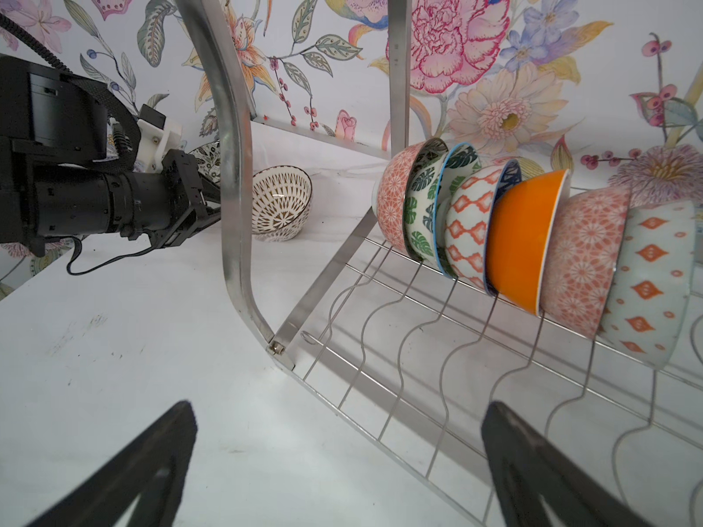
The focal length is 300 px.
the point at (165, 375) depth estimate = 32.0 cm
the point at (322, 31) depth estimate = 46.0 cm
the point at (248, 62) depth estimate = 58.6 cm
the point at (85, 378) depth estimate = 32.8 cm
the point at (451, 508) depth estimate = 23.8 cm
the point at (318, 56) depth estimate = 49.4 cm
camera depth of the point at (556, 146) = 39.6 cm
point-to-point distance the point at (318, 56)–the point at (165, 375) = 50.8 cm
